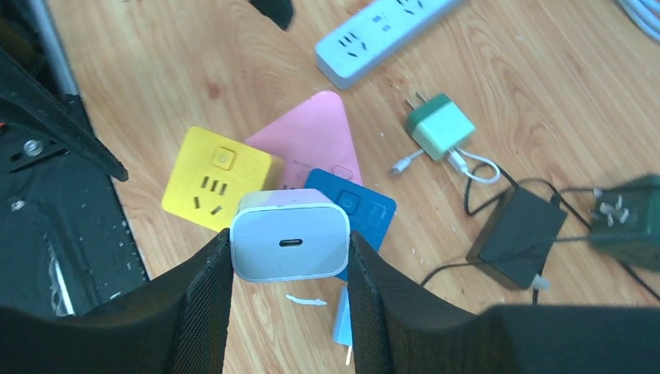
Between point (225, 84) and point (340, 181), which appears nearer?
point (340, 181)

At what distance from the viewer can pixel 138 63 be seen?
35.9 cm

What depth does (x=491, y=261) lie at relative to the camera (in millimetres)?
303

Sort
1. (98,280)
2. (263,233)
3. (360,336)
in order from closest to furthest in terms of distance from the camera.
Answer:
(360,336) → (263,233) → (98,280)

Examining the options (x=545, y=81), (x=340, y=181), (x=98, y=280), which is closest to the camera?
(x=340, y=181)

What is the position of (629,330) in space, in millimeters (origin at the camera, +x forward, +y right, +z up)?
(35, 26, -12)

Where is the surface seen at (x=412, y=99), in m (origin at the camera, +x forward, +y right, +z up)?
(0.367, 0.077, 0.082)

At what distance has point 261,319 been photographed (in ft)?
1.017

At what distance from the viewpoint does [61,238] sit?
12.29 inches

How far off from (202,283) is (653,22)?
488mm

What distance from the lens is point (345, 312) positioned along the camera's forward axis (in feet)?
0.945

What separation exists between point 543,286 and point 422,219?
10.4 centimetres

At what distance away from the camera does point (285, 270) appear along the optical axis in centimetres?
13.6

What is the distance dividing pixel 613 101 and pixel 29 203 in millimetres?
541

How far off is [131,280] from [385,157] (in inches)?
9.55

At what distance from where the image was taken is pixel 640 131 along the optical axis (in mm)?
372

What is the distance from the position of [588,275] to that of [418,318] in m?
0.341

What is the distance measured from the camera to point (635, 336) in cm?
3.4

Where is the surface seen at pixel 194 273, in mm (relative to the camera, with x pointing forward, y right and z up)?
(97, -35, -22)

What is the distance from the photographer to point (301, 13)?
1.257ft

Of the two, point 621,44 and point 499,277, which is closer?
point 499,277

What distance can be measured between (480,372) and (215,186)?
0.220 meters
